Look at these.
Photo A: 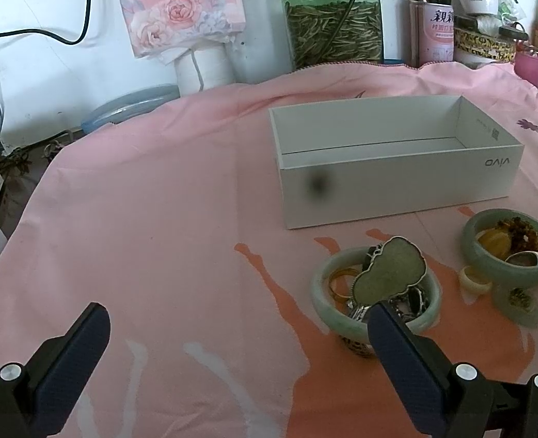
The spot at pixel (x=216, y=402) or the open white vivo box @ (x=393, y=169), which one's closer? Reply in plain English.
The spot at pixel (x=216, y=402) sits closer.
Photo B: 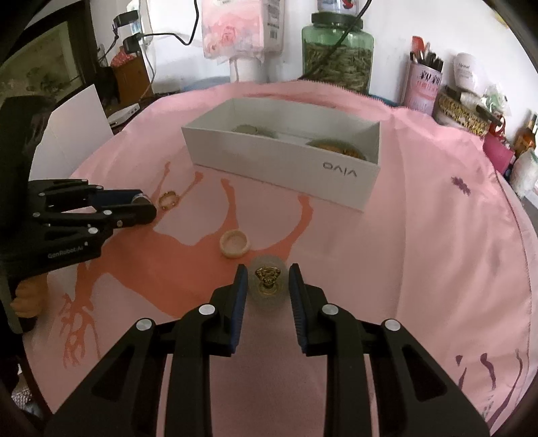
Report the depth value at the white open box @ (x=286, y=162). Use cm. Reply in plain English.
Somewhere near 15.8 cm.
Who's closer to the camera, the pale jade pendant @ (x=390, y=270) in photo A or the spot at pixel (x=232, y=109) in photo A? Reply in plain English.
The pale jade pendant @ (x=390, y=270) in photo A is nearer.
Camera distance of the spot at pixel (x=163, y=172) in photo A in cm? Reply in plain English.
27.6 cm.
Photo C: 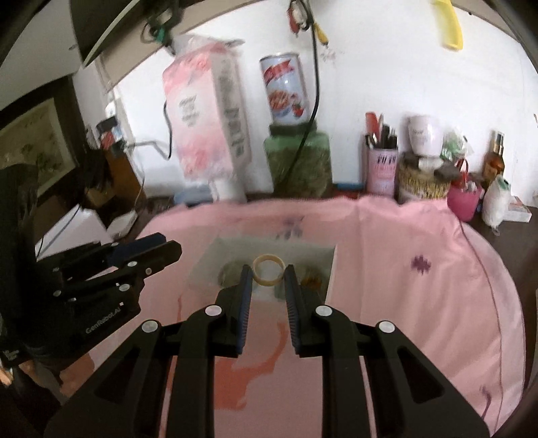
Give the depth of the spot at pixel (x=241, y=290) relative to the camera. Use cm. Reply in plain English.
9.3 cm from the camera.
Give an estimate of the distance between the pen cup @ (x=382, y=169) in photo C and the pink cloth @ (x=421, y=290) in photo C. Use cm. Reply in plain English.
Around 20.9 cm.
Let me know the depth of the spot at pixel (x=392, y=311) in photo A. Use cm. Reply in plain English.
Maybe 9.5 cm.
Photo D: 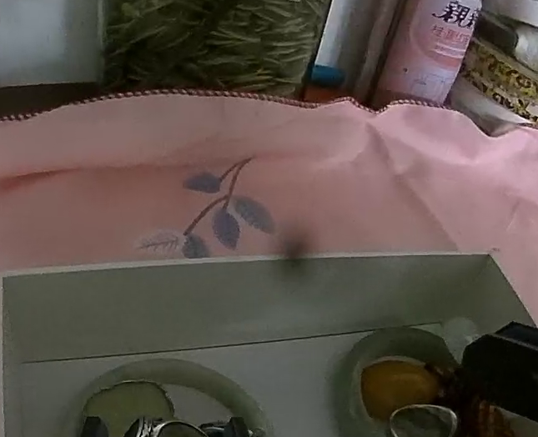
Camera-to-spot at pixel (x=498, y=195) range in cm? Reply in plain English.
Approximately 33.3 cm.
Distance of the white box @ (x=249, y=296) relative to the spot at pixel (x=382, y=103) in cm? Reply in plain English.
It comes to 23.0 cm.
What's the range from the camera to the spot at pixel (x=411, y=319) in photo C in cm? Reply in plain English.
17.9 cm from the camera.
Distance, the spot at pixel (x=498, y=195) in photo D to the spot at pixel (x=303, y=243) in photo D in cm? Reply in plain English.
Around 17.4 cm.
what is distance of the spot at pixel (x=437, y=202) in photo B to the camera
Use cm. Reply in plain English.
It's about 15.7 cm away.
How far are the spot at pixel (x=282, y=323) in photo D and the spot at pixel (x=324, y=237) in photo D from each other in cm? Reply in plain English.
Best guess: 7.5 cm.
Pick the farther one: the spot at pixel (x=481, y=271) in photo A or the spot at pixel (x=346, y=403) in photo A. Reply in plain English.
The spot at pixel (x=481, y=271) in photo A is further away.
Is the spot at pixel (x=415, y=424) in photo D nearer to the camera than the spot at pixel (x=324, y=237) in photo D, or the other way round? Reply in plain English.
Looks like the spot at pixel (x=415, y=424) in photo D.
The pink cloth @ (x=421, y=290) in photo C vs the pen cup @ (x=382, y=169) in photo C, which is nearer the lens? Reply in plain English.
The closer one is the pink cloth.
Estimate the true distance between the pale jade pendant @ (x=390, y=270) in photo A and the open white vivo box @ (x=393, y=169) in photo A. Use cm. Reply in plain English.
Somewhere around 6.3 cm.
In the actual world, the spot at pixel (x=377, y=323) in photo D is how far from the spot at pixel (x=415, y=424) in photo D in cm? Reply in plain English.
That's roughly 4.8 cm.
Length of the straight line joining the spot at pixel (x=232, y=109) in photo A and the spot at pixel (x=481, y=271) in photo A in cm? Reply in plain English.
Straight line: 27.1 cm.
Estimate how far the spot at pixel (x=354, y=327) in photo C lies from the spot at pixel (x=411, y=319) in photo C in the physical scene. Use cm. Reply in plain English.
Roughly 19.0 cm in a straight line.
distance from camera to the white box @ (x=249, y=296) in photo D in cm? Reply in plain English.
It's about 16.7 cm away.
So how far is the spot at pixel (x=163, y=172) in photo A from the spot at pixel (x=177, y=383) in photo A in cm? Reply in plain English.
The distance is about 19.4 cm.
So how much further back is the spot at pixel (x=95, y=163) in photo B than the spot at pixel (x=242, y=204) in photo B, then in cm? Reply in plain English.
8.1 cm farther.
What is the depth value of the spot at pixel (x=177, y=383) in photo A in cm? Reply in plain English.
13.6 cm from the camera.
